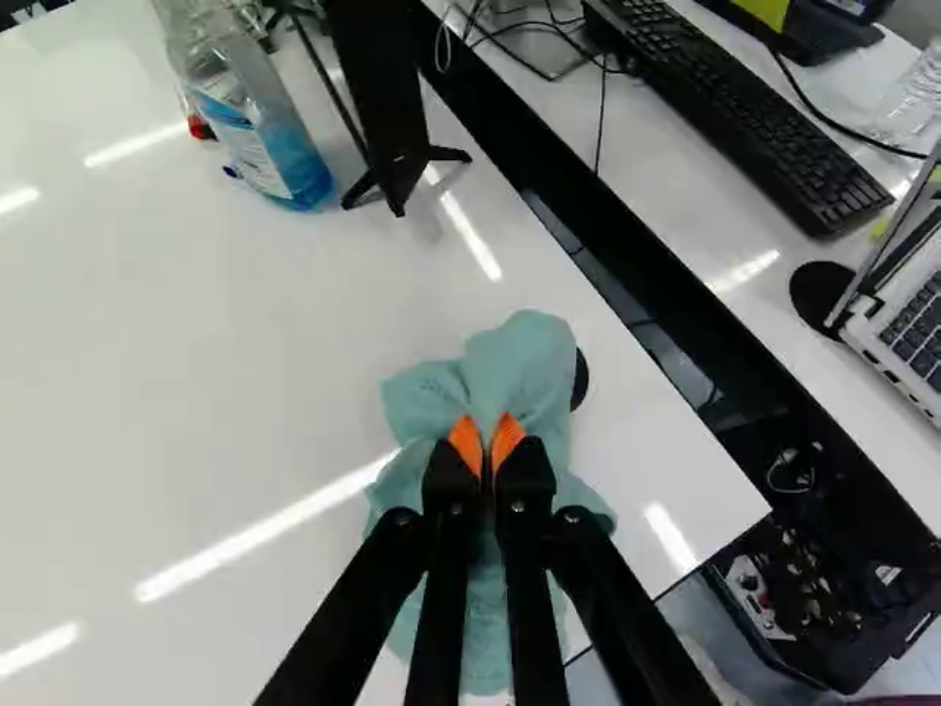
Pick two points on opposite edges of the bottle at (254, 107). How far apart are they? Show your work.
True span ≈ 7.1 cm
Endpoints: (214, 129), (286, 91)
Span in pixels = √((286 - 214)² + (129 - 91)²) = 81 px
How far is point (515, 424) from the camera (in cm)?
15.7
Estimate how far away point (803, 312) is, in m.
0.319
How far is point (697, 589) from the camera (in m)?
0.881
